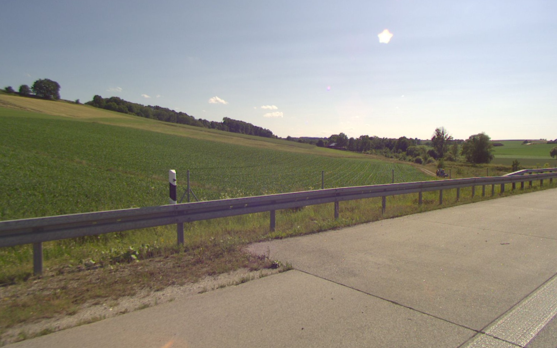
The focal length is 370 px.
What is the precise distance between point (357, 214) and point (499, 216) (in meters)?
3.50

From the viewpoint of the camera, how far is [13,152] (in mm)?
55338

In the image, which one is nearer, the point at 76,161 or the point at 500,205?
the point at 500,205

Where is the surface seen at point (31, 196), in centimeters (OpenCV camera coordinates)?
(-2277, 200, 3424)

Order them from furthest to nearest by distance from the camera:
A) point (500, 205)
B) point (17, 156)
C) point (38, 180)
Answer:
1. point (17, 156)
2. point (38, 180)
3. point (500, 205)

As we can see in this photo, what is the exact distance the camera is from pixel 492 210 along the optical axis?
10142 millimetres

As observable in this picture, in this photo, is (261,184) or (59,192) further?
(261,184)

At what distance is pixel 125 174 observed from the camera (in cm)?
5297

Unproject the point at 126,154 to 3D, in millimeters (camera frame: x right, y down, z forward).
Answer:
(-32518, -4076, 78852)

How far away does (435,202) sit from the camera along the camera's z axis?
36.6 feet

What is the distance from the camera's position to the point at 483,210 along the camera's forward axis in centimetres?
1017

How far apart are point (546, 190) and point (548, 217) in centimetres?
920

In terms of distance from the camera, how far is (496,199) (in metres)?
12.7

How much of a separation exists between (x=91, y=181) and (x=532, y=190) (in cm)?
4365

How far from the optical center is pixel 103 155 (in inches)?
2803

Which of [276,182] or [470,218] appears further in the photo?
[276,182]

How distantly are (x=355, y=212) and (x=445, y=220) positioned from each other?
2076 millimetres

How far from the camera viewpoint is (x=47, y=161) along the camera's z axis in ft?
174

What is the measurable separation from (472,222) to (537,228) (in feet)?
4.02

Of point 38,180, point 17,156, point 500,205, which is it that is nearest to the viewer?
point 500,205

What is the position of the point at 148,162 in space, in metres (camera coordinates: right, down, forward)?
(-25.82, -2.32, 72.95)

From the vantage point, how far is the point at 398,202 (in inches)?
495

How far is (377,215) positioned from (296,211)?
78.4 inches
